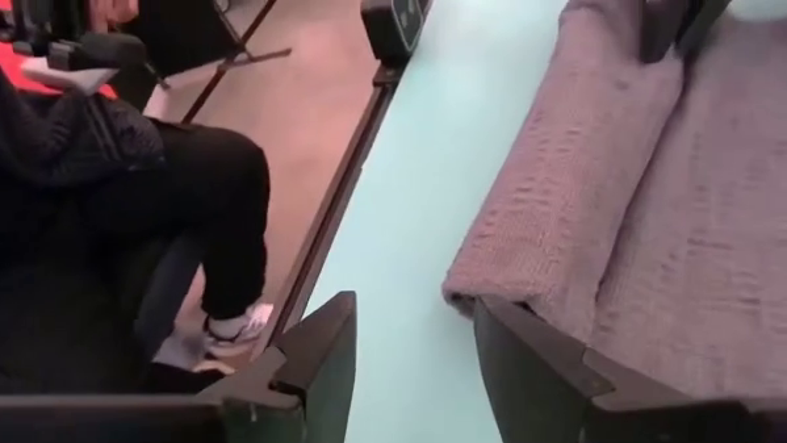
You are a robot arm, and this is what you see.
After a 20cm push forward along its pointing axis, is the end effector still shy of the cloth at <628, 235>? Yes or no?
no
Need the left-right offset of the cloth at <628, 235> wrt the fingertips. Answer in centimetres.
right by 11.8
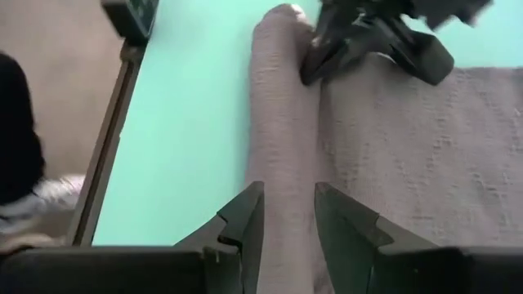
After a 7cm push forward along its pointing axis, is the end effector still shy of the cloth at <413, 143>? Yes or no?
yes
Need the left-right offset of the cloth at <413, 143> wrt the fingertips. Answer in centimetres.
right by 12.3
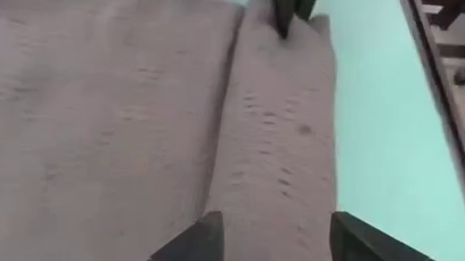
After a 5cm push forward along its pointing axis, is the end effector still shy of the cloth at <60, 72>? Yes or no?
yes
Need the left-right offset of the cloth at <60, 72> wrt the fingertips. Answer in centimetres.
left by 12.0
